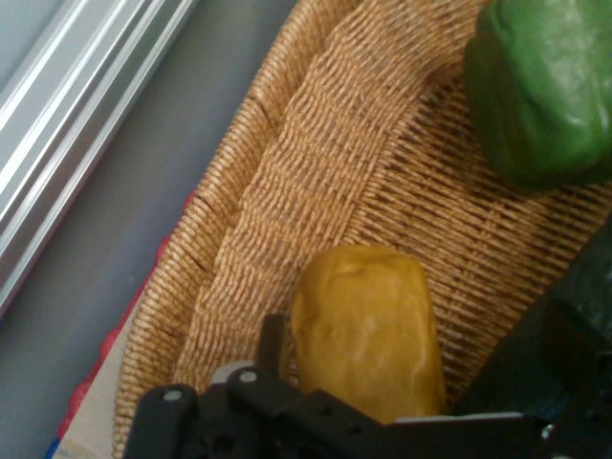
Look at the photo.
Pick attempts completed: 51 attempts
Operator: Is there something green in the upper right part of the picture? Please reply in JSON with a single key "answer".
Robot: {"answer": "yes"}
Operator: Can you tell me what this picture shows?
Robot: A brown woven basket holds a yellow item, a green item and something dark, with a black gripper reaching in at the bottom and a silver metal rail off to the left.
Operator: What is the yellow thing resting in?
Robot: The yellow thing is resting in a woven basket.
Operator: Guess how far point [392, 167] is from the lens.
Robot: 282 millimetres
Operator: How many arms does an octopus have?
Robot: An octopus has eight arms.
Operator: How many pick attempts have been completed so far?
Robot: 51 attempts
